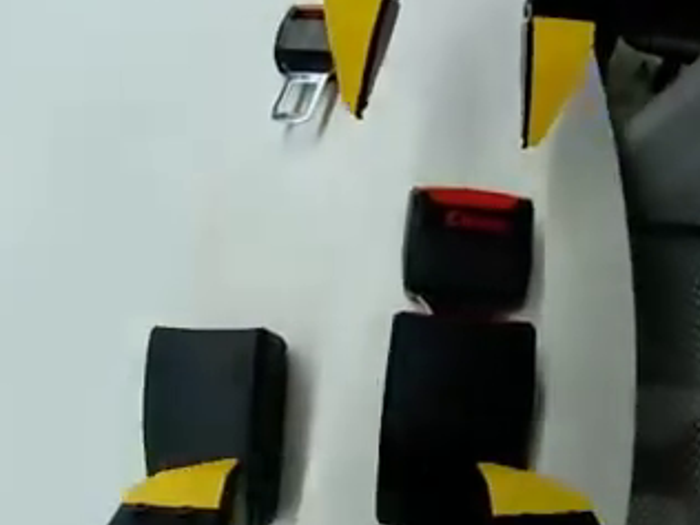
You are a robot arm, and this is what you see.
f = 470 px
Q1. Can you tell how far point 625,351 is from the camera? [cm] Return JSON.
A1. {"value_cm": 16.6}

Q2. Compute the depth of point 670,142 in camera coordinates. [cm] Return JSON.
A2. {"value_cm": 18.2}

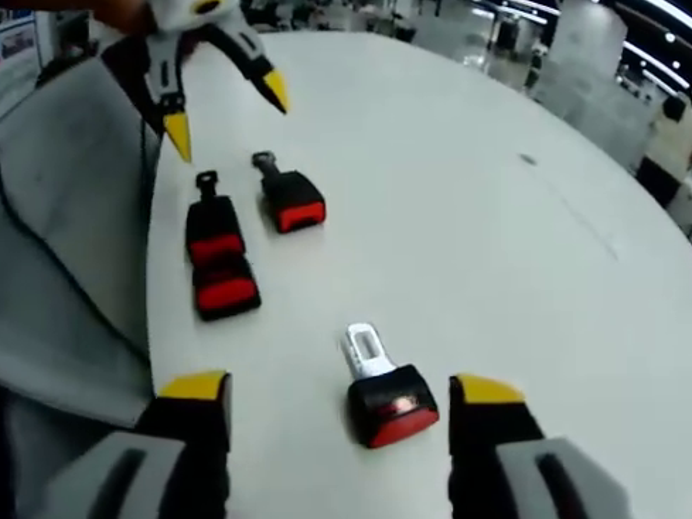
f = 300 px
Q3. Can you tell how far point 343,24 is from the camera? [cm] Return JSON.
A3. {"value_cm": 350.4}

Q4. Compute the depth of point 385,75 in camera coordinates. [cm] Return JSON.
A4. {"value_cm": 72.7}

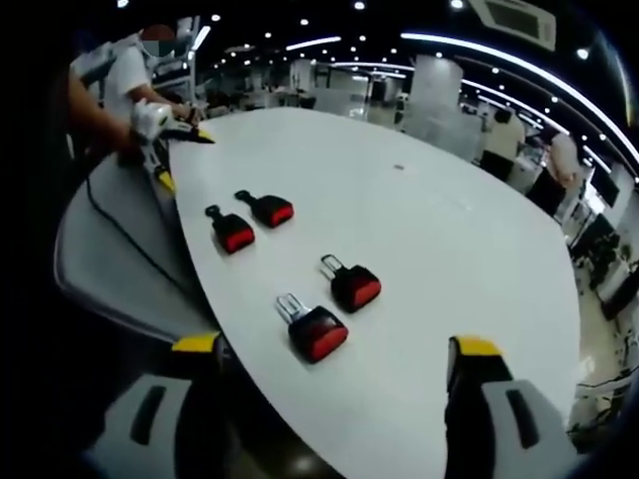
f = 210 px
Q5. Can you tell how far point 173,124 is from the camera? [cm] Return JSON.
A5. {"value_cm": 31.4}

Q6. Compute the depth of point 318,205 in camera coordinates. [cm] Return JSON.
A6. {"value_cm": 41.6}

